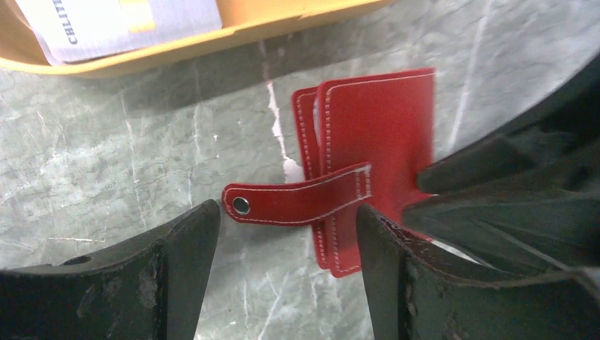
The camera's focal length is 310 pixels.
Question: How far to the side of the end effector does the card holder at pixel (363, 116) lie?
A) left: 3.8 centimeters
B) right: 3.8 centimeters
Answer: B)

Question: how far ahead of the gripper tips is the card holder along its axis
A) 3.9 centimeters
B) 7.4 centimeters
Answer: A)

